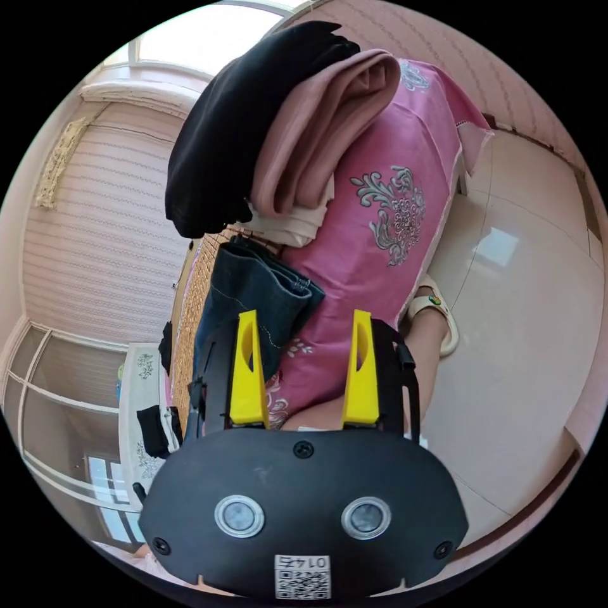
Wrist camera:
- Check: pixel (317, 268) nearer than 10 cm to camera?
- No.
- need distance pixel (286, 282) to pixel (357, 254)
- 8.5 cm.
- Give me the depth of pixel (258, 256).
- 18.7 cm.
